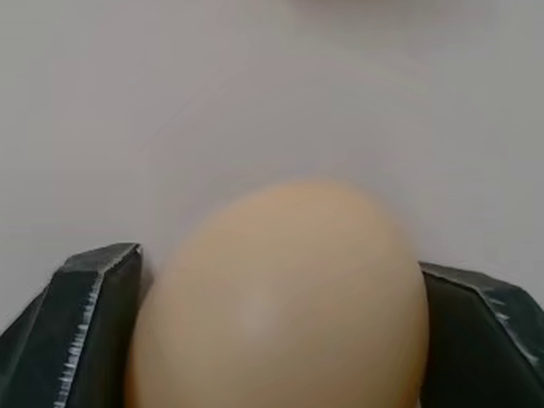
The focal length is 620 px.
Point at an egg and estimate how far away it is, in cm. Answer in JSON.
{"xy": [278, 359], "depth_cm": 7.2}
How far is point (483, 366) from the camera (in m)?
0.073
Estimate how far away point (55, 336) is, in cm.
6.8
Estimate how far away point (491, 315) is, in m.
0.073
